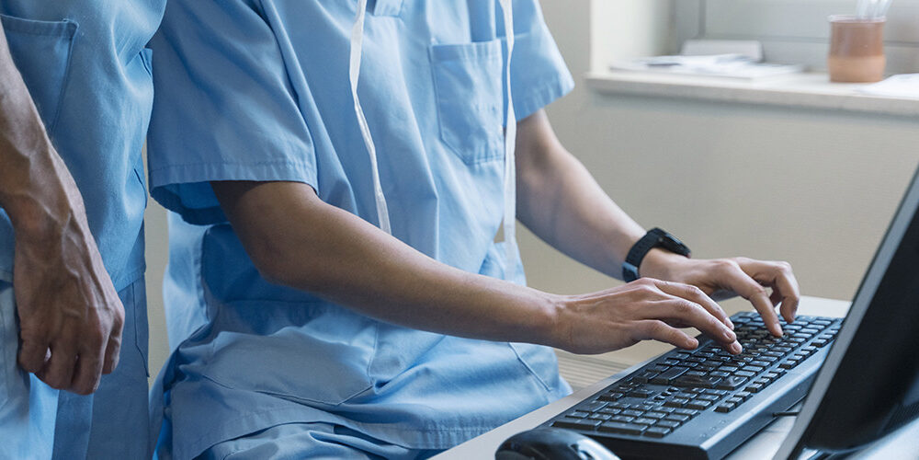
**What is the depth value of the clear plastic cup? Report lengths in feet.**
7.1

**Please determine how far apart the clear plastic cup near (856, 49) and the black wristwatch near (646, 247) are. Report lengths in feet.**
2.3

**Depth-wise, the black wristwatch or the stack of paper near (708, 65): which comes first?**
black wristwatch

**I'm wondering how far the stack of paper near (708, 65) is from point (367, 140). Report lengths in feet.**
3.2

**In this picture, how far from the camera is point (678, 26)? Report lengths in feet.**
8.3

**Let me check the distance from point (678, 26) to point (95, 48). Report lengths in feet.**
4.6

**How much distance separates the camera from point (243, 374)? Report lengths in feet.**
4.6

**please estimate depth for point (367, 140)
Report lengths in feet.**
4.8

